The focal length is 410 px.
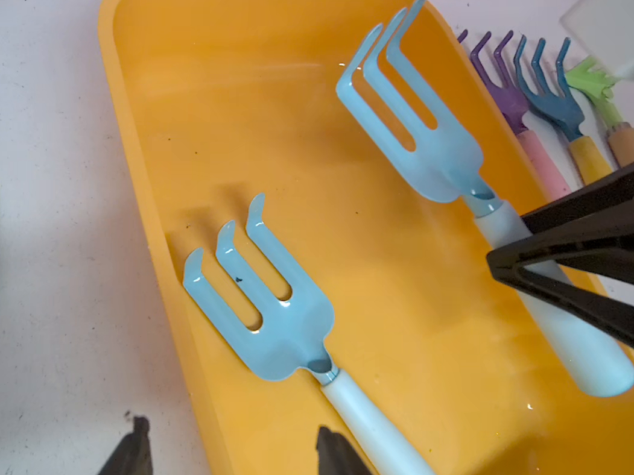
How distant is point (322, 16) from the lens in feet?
0.99

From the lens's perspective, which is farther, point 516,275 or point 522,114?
point 522,114

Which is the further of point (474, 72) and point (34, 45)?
point (474, 72)

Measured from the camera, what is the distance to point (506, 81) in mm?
467

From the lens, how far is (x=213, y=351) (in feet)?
0.73

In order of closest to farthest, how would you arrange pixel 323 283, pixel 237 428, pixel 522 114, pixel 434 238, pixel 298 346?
pixel 237 428
pixel 298 346
pixel 323 283
pixel 434 238
pixel 522 114

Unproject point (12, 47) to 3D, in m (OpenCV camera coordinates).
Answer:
(-0.197, -0.117, 0.225)

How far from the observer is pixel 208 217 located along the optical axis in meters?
0.25

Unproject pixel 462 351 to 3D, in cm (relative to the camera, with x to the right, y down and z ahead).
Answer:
(9.3, 7.2, 30.3)

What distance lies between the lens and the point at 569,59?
55.1 cm

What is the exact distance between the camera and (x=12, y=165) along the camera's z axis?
7.97 inches

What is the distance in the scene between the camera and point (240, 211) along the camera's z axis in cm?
26.0

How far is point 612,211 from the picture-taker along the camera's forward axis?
0.18m

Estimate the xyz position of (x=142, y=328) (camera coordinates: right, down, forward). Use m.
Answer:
(-0.096, 0.047, 0.208)

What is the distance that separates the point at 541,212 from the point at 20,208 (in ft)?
0.91

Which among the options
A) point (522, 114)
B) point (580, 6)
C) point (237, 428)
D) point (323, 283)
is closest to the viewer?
point (580, 6)

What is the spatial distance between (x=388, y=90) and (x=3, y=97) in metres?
0.23

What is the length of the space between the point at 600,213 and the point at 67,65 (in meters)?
0.30

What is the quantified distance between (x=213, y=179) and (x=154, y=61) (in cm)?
8.7

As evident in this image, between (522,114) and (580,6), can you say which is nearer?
(580,6)

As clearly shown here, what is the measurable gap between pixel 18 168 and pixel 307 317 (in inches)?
7.54

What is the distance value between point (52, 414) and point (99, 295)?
0.06m

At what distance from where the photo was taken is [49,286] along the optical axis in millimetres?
193
